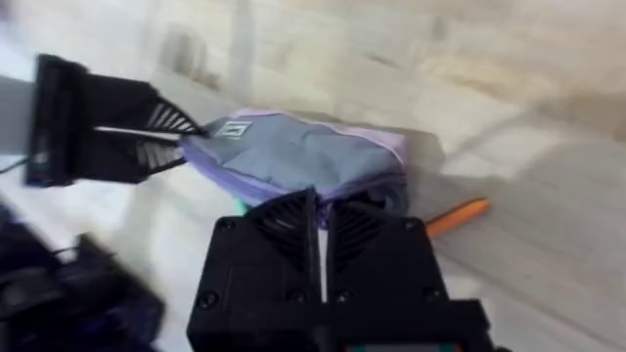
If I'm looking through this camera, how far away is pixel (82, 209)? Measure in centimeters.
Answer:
55.6 centimeters.
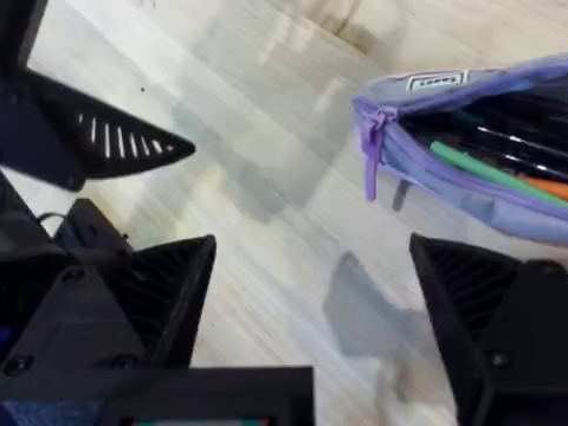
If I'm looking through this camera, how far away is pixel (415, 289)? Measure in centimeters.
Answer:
32.8 centimeters.
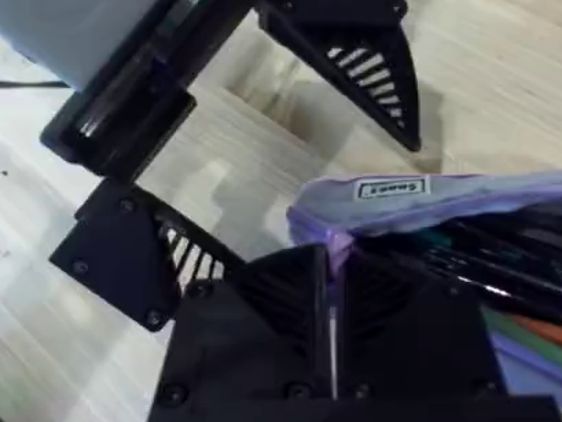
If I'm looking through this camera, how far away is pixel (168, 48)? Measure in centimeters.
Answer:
18.8 centimeters.
